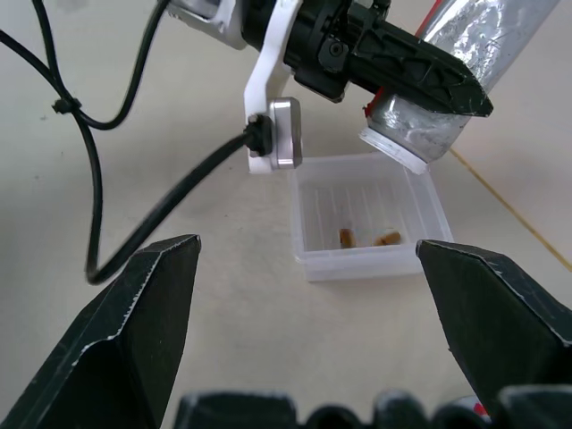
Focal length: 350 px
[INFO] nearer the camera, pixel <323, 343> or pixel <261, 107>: pixel <261, 107>
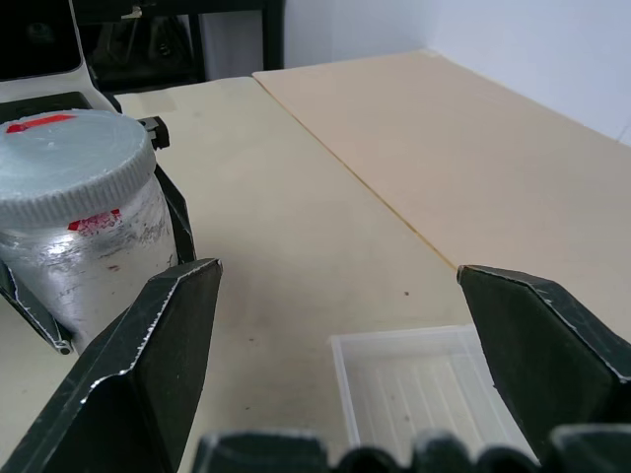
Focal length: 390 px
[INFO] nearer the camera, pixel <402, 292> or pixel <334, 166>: pixel <402, 292>
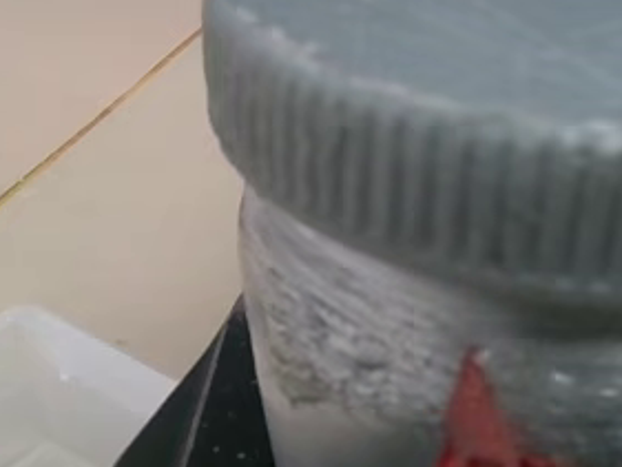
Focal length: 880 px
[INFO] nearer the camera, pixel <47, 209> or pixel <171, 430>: pixel <171, 430>
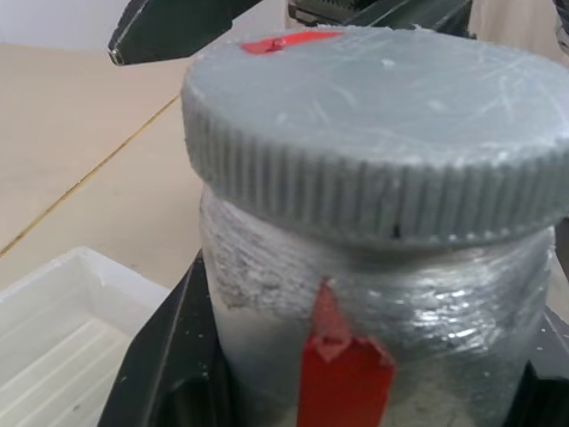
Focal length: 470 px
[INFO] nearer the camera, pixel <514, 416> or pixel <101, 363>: pixel <514, 416>
